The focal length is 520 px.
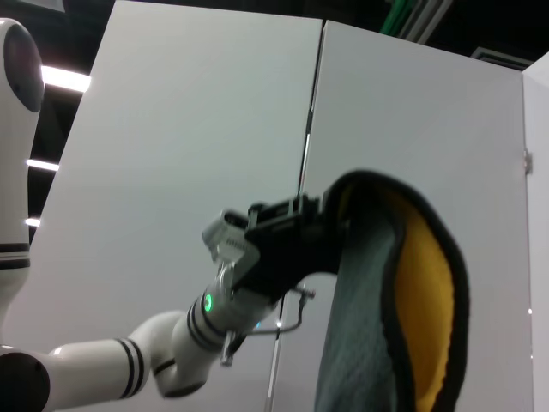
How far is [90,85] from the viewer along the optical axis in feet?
2.838

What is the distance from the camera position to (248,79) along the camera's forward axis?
2.877 feet

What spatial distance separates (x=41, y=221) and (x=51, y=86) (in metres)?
2.854

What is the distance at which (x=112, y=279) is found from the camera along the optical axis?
2.457 ft

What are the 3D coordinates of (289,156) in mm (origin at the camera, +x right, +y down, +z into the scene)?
(15, -83, 844)

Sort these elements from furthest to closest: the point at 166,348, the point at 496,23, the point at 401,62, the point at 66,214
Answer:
the point at 496,23
the point at 401,62
the point at 66,214
the point at 166,348

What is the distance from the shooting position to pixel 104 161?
32.12 inches

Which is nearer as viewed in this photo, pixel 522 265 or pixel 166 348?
pixel 166 348

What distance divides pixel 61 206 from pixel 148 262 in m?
0.161

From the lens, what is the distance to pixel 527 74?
0.965 m

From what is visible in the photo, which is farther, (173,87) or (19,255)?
(173,87)

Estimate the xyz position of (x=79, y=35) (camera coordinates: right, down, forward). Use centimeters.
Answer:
(-116.6, -99.7, 304.3)

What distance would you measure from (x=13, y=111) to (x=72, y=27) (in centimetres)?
292.9

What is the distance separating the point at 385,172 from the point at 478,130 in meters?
0.196

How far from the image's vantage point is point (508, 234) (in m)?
0.863

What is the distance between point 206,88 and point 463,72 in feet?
1.507

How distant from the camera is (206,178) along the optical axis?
0.818 meters

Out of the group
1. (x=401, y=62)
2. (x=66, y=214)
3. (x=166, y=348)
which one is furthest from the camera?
(x=401, y=62)

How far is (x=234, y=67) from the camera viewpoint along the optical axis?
2.895 feet

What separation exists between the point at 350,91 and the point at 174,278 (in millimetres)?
426

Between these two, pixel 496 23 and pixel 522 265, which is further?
pixel 496 23

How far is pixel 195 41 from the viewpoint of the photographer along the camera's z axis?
89.6 centimetres

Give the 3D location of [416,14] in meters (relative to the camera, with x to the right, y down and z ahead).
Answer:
(0.638, -0.907, 2.459)
